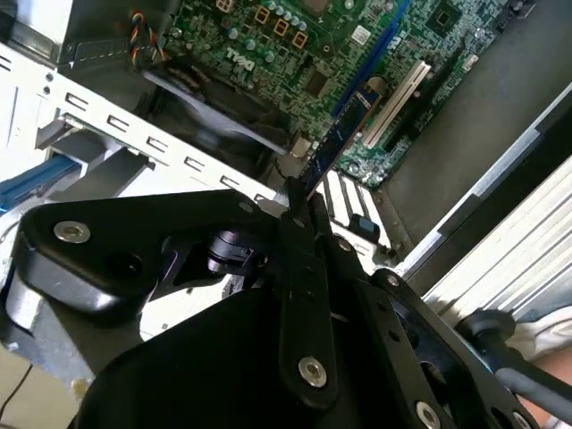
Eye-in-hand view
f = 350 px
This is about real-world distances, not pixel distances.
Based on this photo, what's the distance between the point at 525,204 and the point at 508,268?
around 93 mm
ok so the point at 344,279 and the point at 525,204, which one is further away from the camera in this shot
the point at 525,204
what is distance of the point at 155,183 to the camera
around 383 mm
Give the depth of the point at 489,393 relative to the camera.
around 82 mm
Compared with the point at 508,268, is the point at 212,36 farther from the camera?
no
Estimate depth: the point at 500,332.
around 477 mm
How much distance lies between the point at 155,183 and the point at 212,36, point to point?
around 164 mm
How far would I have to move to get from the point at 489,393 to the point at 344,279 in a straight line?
around 44 mm
